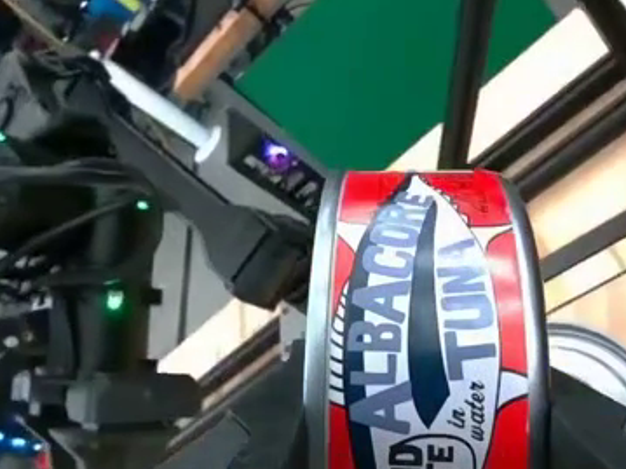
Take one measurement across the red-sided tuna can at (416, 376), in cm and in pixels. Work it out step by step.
True size ≈ 3.3 cm
Edges: (307, 376), (544, 376)
Size in pixels = 544 - 307 = 237 px
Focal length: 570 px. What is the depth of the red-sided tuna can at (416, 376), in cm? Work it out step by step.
Depth = focal length * true size / size in pixels = 570 * 3.3 / 237 = 7.9 cm
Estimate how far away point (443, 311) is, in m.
0.08
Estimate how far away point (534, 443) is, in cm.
7.7
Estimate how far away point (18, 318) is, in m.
0.29
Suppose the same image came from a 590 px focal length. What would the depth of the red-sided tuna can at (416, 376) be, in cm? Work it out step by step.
Depth = focal length * true size / size in pixels = 590 * 3.3 / 237 = 8.2 cm
